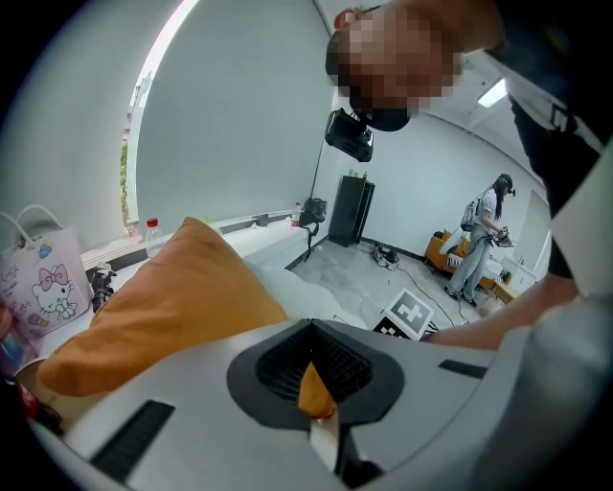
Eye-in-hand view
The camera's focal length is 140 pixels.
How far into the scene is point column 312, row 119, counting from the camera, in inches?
About 43.8 inches
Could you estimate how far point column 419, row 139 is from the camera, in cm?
About 177.2 centimeters
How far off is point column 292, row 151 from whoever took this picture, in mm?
About 1055 millimeters
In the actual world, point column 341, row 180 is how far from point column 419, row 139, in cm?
About 167.5 centimeters
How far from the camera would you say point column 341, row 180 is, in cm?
About 200.1 centimeters
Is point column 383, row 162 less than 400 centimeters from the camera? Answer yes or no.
Yes
